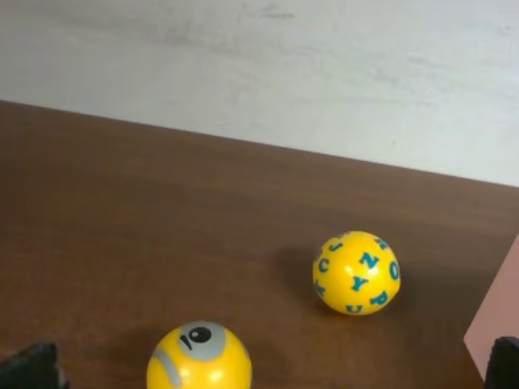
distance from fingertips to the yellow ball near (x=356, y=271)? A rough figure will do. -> I estimate 23 cm.
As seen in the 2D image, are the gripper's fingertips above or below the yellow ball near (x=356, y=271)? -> In the 2D image, the gripper's fingertips are below the yellow ball near (x=356, y=271).
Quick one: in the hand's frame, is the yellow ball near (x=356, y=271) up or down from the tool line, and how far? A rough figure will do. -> You'd move 11 cm down.
